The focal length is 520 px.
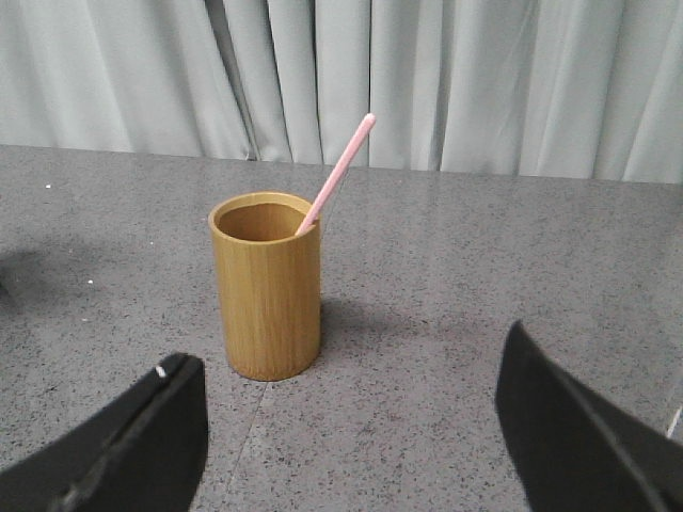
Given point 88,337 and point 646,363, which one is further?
point 88,337

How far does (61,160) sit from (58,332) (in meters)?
0.448

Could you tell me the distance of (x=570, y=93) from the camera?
0.704 metres

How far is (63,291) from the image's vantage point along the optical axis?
53.0 centimetres

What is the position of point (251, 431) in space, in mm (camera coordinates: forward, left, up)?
(382, 63, -136)

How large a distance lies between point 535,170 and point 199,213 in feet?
1.583

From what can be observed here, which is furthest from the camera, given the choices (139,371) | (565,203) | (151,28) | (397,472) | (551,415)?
(151,28)

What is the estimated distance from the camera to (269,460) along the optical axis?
362 millimetres

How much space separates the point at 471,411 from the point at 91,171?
0.655 metres

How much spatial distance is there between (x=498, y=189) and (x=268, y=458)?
0.513 metres

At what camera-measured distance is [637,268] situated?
564 mm

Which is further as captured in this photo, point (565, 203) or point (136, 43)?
point (136, 43)

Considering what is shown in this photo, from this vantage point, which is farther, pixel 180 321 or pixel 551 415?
pixel 180 321

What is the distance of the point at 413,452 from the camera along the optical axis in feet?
1.203

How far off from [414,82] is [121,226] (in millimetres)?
441

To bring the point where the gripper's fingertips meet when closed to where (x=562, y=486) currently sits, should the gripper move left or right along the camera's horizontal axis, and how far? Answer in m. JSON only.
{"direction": "right", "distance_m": 0.034}

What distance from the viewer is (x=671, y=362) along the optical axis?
0.443 m

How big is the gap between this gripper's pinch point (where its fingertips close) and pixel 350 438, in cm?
28.1

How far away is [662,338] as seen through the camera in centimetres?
46.8

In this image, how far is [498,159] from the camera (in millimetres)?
778

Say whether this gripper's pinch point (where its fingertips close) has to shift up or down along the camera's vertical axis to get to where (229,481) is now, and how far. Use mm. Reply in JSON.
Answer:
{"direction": "down", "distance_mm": 125}

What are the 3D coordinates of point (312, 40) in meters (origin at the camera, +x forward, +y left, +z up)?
(0.738, 0.036, 0.285)

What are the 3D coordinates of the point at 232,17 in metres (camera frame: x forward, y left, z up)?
(0.716, 0.143, 0.306)

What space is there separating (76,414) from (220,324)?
135 mm

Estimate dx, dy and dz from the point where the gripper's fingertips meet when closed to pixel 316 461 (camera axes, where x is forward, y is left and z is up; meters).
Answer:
(0.245, 0.018, -0.117)

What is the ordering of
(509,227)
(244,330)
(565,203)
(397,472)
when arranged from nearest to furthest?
(397,472), (244,330), (509,227), (565,203)

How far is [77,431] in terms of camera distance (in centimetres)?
8.3
